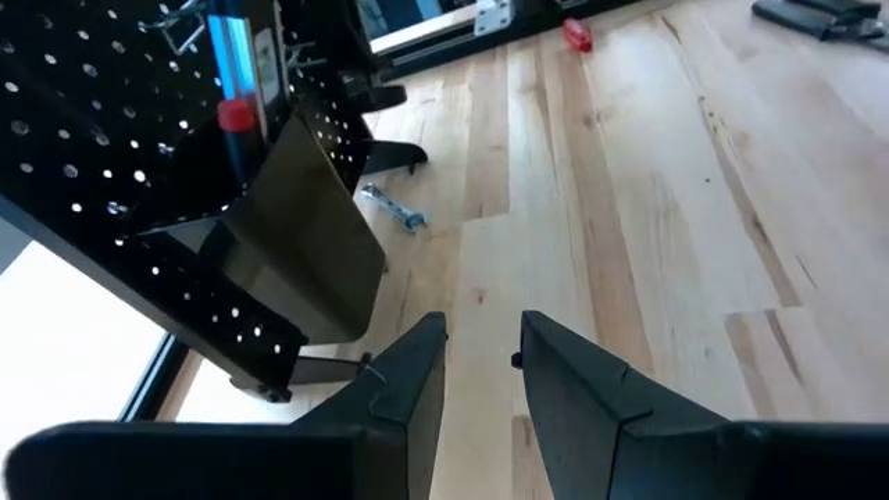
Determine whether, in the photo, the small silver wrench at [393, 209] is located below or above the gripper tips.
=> above
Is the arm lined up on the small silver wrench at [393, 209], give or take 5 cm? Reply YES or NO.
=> NO
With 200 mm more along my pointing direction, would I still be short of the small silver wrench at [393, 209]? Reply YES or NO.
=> YES
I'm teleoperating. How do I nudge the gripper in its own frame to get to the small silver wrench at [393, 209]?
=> left: 6.6 cm, down: 5.8 cm, forward: 34.7 cm
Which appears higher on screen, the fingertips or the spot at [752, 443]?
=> the fingertips
